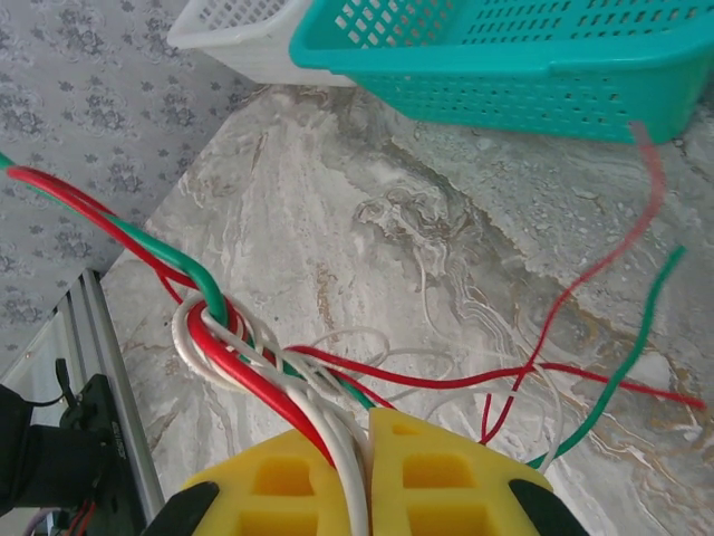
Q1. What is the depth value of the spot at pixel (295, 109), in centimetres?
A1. ~46.8cm

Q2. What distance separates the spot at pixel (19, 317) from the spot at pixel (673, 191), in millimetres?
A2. ~733mm

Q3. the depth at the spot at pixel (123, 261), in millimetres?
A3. ~551mm

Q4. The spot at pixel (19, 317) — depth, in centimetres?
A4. ~58.9cm

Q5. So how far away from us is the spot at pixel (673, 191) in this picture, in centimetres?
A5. ~22.5cm

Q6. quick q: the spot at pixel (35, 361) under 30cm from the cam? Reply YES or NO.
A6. NO

